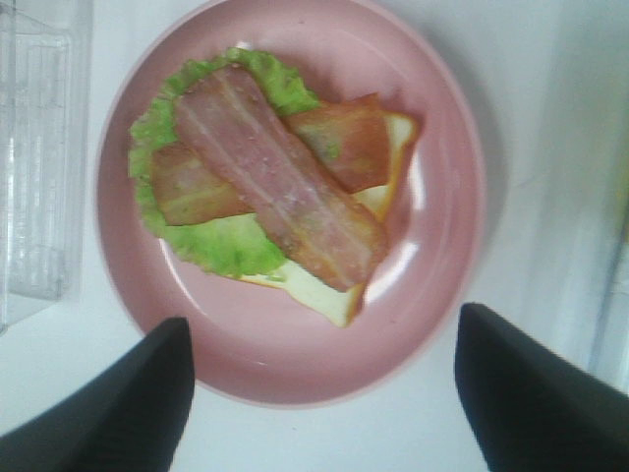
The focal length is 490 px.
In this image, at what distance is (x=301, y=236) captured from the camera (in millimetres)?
238

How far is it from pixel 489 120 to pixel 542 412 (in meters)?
0.184

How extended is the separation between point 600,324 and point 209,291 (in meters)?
0.204

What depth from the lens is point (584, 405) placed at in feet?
0.246

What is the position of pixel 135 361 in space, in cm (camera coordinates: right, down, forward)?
(-3.4, 2.7, 9.4)

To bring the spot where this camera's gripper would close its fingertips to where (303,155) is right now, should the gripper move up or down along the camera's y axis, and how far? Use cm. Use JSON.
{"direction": "up", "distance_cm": 6.1}

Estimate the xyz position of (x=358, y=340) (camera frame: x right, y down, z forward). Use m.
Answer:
(0.023, 0.065, 0.263)

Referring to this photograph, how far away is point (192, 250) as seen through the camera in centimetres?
26.5

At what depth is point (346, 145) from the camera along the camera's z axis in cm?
22.5

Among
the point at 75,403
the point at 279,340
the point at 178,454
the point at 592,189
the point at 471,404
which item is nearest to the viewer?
the point at 75,403

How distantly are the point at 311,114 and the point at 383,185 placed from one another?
0.156 feet

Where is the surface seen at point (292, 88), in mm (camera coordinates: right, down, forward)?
(-11, -63, 237)

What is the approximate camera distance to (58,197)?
31.9cm

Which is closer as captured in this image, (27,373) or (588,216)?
(588,216)

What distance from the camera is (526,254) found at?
0.793 feet

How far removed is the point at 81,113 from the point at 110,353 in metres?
0.154

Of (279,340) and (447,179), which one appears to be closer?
(447,179)

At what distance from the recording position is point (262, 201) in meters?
0.243

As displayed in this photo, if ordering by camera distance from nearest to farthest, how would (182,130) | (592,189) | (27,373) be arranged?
(592,189) < (182,130) < (27,373)

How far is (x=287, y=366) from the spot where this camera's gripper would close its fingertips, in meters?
0.160

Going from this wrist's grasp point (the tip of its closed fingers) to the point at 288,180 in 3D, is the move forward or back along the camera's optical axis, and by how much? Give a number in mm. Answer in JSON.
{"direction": "forward", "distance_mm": 115}

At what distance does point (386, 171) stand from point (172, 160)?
11.3 cm

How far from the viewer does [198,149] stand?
0.829 feet

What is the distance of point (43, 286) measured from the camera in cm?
32.9

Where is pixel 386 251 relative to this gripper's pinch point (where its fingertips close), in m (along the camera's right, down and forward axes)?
(0.034, -0.016, 0.112)

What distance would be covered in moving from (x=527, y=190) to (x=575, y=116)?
39 mm

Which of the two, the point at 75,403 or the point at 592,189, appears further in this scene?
the point at 592,189
